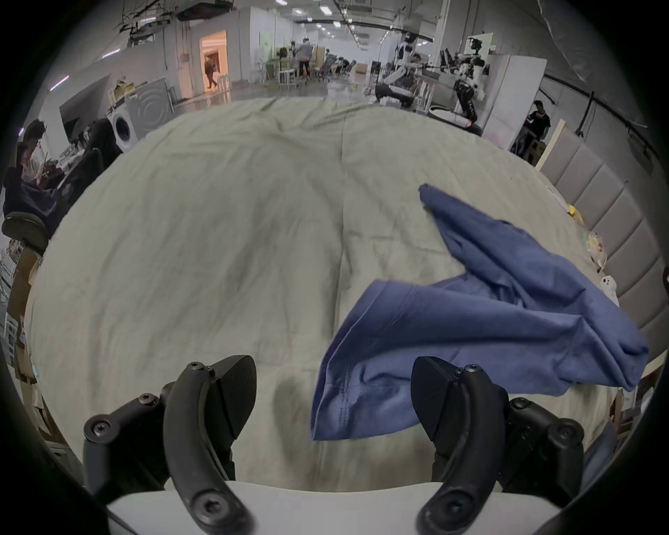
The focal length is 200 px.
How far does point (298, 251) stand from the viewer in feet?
0.578

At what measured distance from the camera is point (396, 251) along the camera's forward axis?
18.8 centimetres

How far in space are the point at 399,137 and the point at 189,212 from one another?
17.29 inches

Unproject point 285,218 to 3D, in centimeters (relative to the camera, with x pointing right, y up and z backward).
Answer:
(-5.0, 5.1, -19.7)

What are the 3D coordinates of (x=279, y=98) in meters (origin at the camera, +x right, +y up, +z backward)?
(-0.219, 0.678, -0.577)

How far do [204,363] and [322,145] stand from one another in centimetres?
35.2

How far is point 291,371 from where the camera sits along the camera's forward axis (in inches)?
4.86

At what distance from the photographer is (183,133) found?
37.6cm

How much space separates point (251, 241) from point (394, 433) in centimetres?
20.3

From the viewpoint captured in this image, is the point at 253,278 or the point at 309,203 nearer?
the point at 253,278

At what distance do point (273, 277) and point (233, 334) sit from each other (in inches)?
2.25

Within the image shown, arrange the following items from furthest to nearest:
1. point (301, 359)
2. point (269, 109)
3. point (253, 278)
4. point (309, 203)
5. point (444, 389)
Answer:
point (269, 109), point (309, 203), point (253, 278), point (301, 359), point (444, 389)

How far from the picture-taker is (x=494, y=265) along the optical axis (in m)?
0.176

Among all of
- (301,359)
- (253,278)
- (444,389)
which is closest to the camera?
(444,389)

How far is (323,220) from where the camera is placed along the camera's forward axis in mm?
200

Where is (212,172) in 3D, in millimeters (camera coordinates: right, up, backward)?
(-188, 149, -246)

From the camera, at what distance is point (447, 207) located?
208 millimetres

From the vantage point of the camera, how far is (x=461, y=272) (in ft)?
0.601

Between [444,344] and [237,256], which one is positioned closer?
[444,344]

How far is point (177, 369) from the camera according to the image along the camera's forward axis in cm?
11.0

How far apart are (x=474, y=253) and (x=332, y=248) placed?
0.515ft

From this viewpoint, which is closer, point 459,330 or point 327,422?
point 327,422

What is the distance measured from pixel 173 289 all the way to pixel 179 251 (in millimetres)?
45
